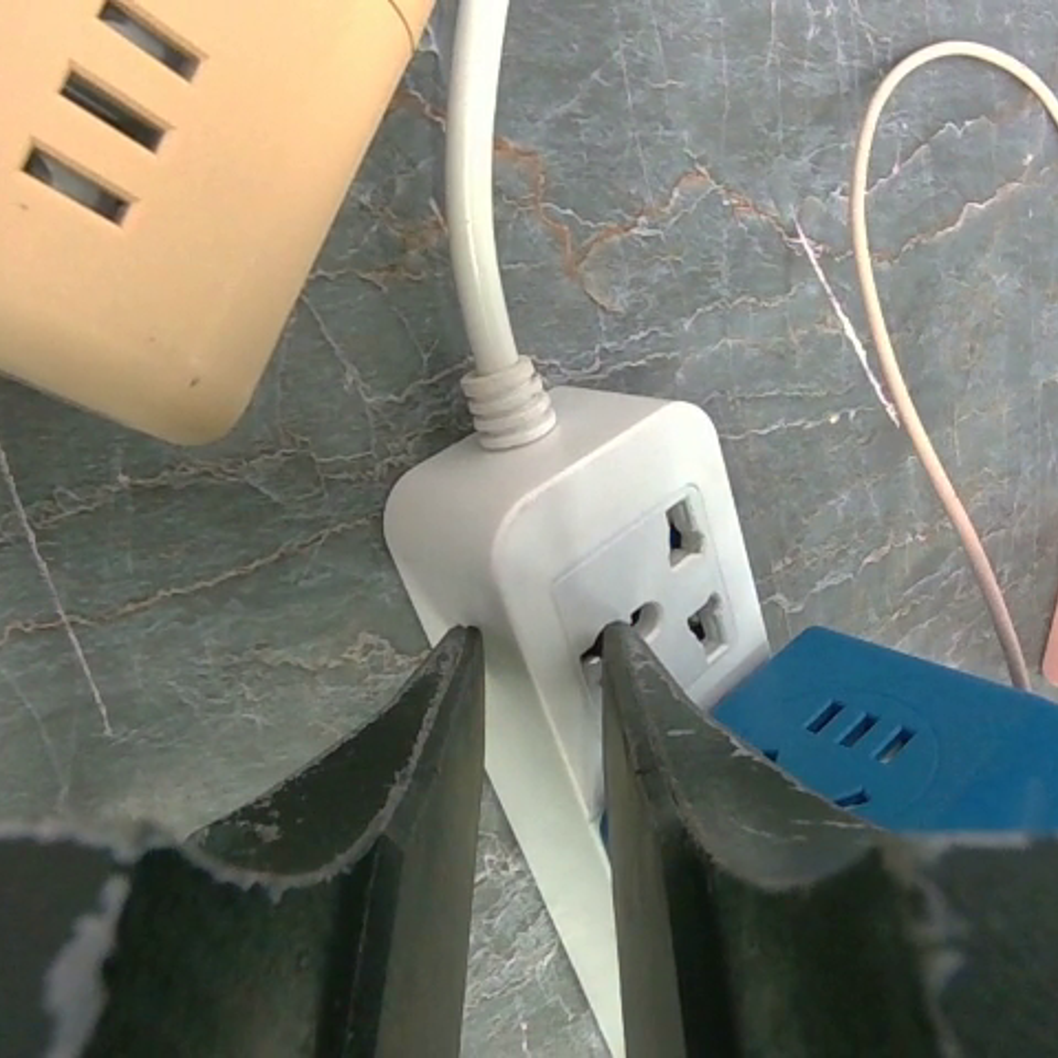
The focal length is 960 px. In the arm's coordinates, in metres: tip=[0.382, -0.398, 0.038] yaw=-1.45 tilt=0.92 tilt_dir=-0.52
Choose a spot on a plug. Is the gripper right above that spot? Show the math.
Plug: at (567, 534)
Where the gripper would land: (540, 651)
Offset right in the image ≈ 0.000 m
Offset up in the image ≈ 0.019 m
Image right, in the arm's axes = (cos(yaw), sin(yaw)) = (cos(-1.45), sin(-1.45)) = (0.121, -0.993)
Image up, in the arm's axes = (-sin(yaw), cos(yaw)) = (0.993, 0.121)
Move = offset right · image right + offset up · image up = 0.000 · (0.121, -0.993) + 0.019 · (0.993, 0.121) = (0.019, 0.002) m
New position = tip + move = (0.382, -0.398) + (0.019, 0.002) = (0.401, -0.396) m
Distance to move = √(0.019² + 0.002²) = 0.019 m
Lined up (within 0.02 m)? 0.019 < 0.02, so yes
